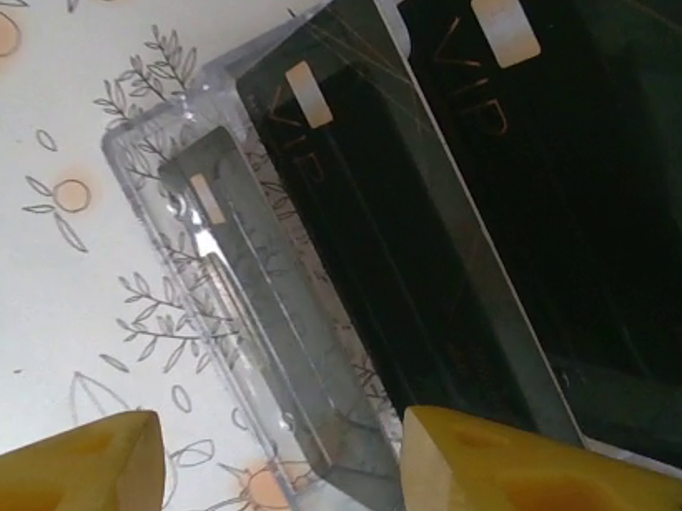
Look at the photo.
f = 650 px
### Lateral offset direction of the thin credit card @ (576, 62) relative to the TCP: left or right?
Right.

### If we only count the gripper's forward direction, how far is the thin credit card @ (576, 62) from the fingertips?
About 1.1 cm.

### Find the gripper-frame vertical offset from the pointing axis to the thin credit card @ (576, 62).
5.2 cm up.

